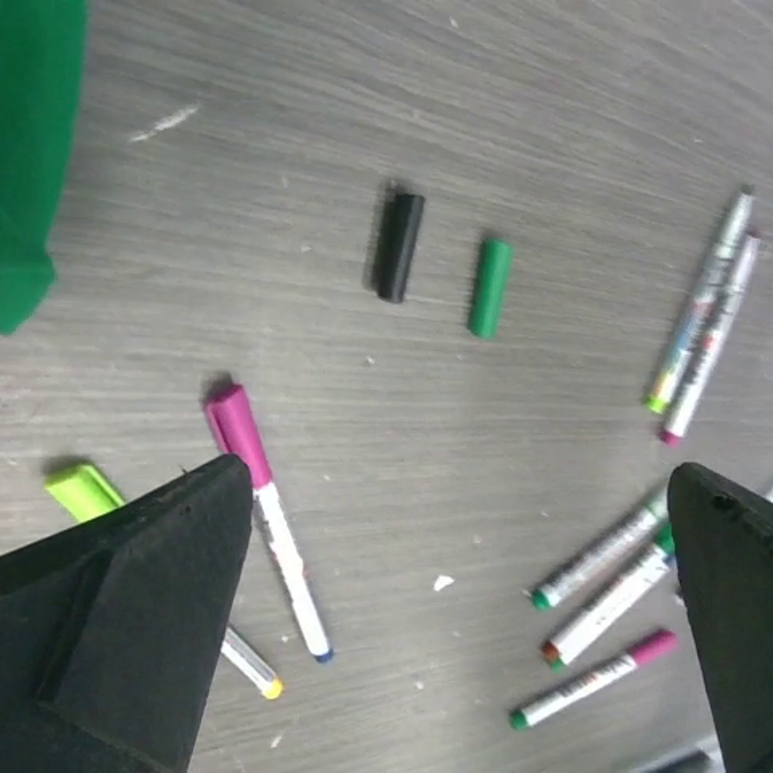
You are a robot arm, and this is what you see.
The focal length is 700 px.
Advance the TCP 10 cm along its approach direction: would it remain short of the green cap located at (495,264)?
yes
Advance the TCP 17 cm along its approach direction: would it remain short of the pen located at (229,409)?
no
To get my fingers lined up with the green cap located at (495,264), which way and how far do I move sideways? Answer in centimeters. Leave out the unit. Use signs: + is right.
+1.4
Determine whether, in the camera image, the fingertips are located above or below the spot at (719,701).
above
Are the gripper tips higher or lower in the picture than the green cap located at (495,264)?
lower
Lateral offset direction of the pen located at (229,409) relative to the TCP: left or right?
left
